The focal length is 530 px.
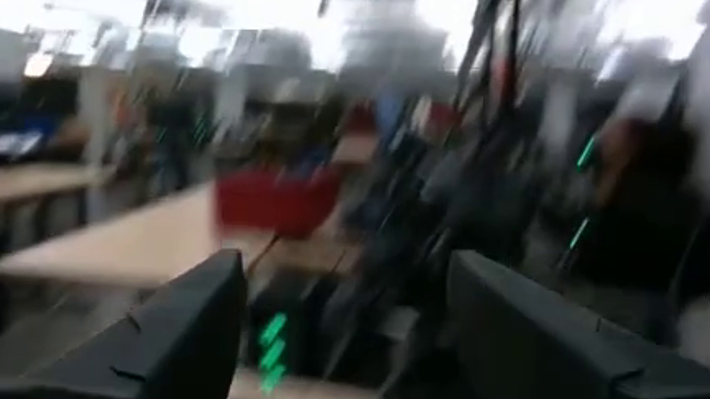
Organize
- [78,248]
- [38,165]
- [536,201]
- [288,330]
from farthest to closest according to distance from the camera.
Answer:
[38,165]
[288,330]
[78,248]
[536,201]

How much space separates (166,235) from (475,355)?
2096 millimetres

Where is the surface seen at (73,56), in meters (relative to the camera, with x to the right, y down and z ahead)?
(-2.615, -1.326, 4.658)

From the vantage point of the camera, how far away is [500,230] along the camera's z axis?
45.4 cm

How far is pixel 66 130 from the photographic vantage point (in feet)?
13.971

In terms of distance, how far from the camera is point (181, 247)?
1.884m

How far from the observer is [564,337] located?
73 millimetres

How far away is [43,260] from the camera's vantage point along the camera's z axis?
5.318ft

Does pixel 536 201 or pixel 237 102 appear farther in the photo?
pixel 237 102

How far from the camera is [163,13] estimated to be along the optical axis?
488.2cm

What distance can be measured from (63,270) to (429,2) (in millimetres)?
3960

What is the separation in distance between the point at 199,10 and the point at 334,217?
3.483 metres

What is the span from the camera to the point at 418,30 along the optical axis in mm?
4710

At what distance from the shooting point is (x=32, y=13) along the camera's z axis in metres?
4.493

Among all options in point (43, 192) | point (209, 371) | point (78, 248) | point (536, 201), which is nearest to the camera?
point (209, 371)

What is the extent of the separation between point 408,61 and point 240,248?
10.900 feet

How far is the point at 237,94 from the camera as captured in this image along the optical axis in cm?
504.1

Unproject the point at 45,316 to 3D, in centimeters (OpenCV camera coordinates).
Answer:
(-193.6, 73.2, 315.9)

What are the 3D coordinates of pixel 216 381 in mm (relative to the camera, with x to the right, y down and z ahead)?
(-22, 28, 82)

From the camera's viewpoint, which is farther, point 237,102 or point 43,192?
point 237,102

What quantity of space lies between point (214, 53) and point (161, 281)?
394.6 cm

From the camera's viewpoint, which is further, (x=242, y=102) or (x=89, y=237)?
(x=242, y=102)

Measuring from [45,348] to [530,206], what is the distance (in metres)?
3.052
